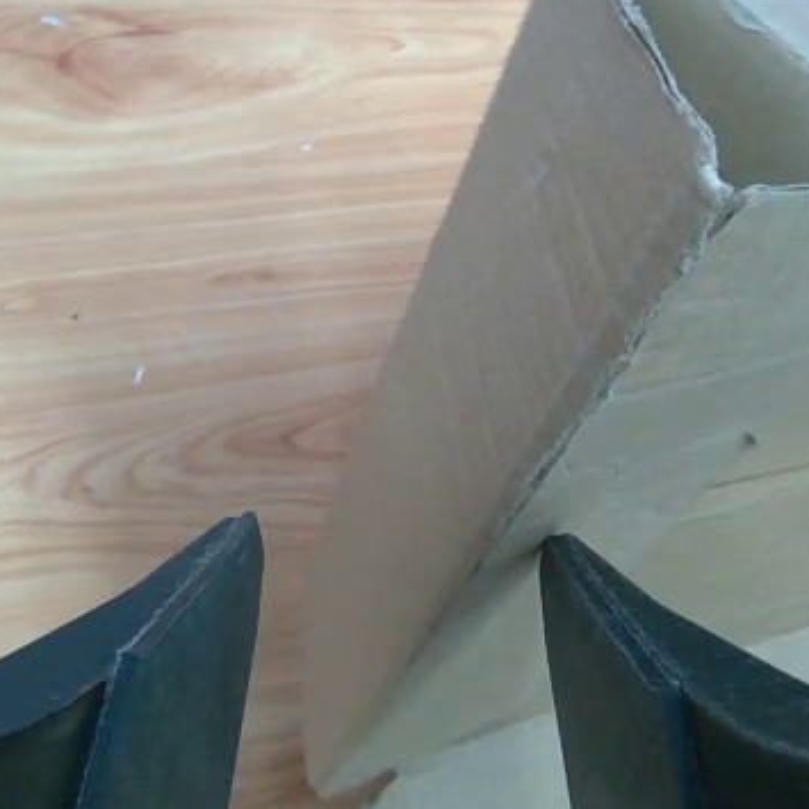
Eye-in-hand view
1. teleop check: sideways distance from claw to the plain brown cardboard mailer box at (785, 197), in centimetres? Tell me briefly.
Just about 4.1 centimeters to the right.
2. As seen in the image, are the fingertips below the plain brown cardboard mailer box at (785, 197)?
Yes.
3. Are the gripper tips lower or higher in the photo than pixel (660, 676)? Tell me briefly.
In the photo, the gripper tips appear higher than pixel (660, 676).
